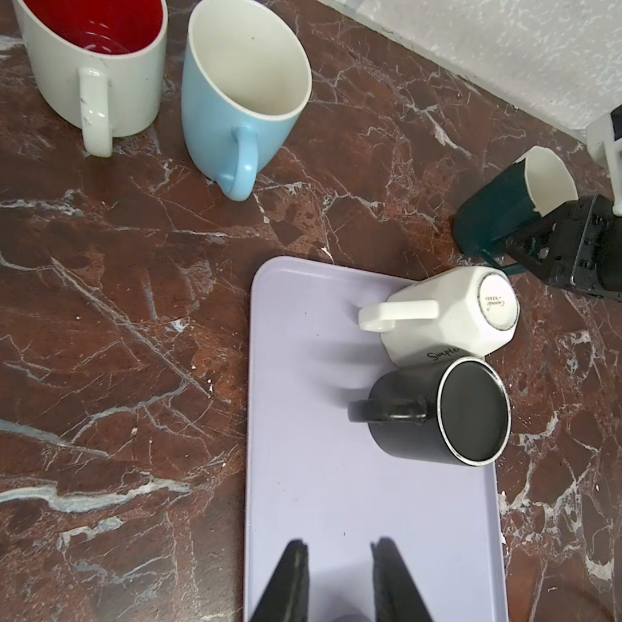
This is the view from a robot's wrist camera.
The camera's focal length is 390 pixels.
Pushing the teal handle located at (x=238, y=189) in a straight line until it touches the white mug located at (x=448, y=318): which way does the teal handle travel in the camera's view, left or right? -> right
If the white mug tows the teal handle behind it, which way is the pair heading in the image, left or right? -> right
